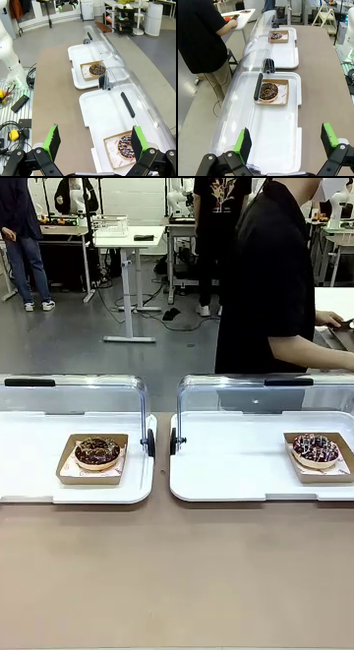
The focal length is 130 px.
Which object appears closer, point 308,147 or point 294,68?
point 308,147

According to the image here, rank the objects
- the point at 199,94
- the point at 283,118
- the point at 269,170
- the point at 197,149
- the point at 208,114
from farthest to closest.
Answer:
the point at 199,94 > the point at 208,114 > the point at 197,149 > the point at 283,118 > the point at 269,170

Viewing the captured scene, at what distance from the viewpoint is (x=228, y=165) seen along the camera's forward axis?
89 millimetres

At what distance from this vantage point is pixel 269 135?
18.44 inches

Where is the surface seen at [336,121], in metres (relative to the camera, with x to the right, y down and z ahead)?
(0.284, 0.135, 0.476)

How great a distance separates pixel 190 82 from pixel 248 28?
183.4 centimetres

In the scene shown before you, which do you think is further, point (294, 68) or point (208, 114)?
point (208, 114)

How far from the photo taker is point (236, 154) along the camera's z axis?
0.100 metres

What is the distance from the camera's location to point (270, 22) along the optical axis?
0.677 meters

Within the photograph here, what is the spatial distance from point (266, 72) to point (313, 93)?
238 mm

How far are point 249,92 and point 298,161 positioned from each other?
0.276 metres

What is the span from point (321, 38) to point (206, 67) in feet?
2.704

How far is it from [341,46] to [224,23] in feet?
3.095

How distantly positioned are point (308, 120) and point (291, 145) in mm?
126

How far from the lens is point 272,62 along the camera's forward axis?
64.9 centimetres

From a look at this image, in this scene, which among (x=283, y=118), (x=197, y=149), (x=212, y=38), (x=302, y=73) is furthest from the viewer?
(x=197, y=149)

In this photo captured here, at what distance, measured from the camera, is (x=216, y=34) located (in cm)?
74.8

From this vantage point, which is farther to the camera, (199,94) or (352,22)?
(199,94)

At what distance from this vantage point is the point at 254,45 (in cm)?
60.2

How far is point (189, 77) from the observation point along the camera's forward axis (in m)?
2.153

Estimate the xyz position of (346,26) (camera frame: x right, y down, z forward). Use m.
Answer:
(1.299, -1.033, 1.736)

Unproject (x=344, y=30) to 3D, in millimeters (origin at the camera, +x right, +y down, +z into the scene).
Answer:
(1266, -939, 1761)

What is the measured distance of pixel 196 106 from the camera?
1.705m
